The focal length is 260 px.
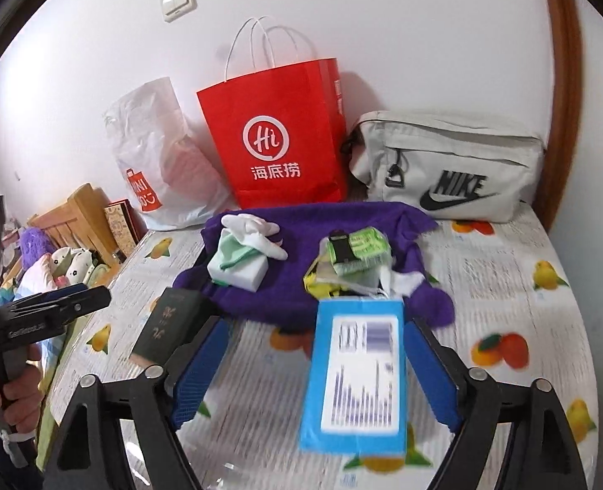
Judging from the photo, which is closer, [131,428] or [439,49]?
[131,428]

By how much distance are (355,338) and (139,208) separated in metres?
0.538

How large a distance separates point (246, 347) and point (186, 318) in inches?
3.29

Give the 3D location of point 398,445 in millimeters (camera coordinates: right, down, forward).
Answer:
(74, 158, 146)

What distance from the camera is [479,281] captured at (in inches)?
11.67

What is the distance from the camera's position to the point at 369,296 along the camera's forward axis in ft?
0.933

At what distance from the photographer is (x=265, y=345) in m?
0.302

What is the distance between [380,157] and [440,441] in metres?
0.413

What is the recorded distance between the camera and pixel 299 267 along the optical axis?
1.258 ft

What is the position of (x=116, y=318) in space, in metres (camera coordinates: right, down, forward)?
(-0.355, 0.136, 0.381)

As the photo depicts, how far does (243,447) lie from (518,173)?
0.553m

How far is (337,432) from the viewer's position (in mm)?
164

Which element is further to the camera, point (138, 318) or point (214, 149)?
point (214, 149)

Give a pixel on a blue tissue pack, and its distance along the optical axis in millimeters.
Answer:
[359, 363], 205 millimeters

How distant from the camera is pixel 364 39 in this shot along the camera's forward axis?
1.148 ft

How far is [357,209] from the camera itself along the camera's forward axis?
1.383 ft

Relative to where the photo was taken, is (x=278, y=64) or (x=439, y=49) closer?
(x=439, y=49)

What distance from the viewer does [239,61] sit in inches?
16.67
